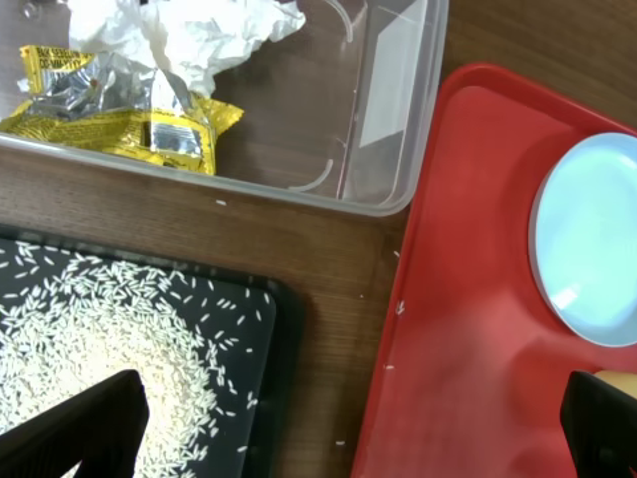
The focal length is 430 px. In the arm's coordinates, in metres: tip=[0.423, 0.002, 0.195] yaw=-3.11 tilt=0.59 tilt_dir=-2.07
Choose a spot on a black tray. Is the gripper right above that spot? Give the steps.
Black tray: at (267, 440)
Where the gripper would land: (258, 302)
Gap right in the picture ≈ 0.007 m
Gap up in the picture ≈ -0.092 m
Picture right, in the arm's axes = (cos(yaw), sin(yaw)) = (cos(-3.11), sin(-3.11)) = (-1.000, -0.032)
Picture up, in the arm's axes = (-sin(yaw), cos(yaw)) = (0.032, -1.000)
Move = gap right × picture right + gap up × picture up = 0.007 × (-1.000, -0.032) + (-0.092) × (0.032, -1.000) = (-0.010, 0.092) m
New position = tip + move = (0.423, 0.002) + (-0.010, 0.092) = (0.413, 0.094) m
Distance to move = √((-0.010)² + 0.092²) = 0.093 m
Lined up (within 0.02 m)? 0.093 ≥ 0.02, so no
